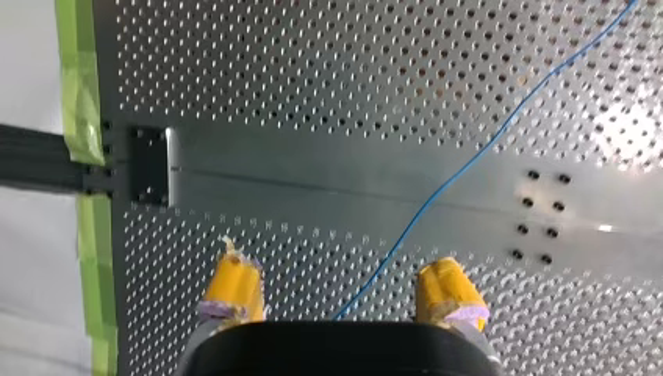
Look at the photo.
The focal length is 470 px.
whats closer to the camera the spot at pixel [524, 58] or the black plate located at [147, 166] The spot at pixel [524, 58] is in front.
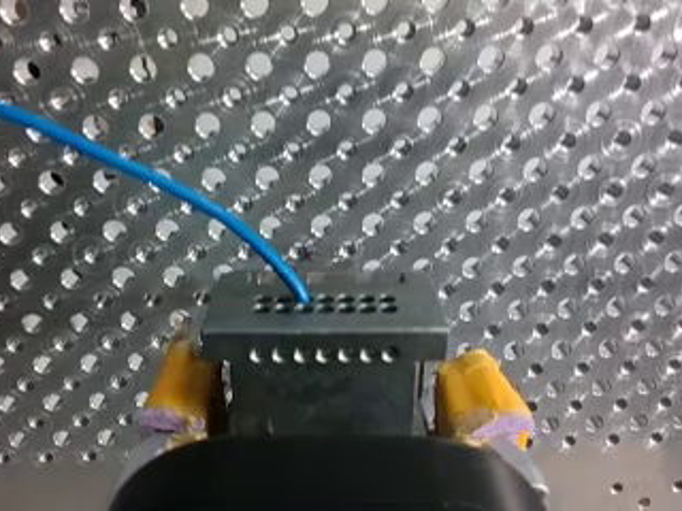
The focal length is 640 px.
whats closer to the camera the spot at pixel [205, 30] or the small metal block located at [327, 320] The small metal block located at [327, 320] is in front.
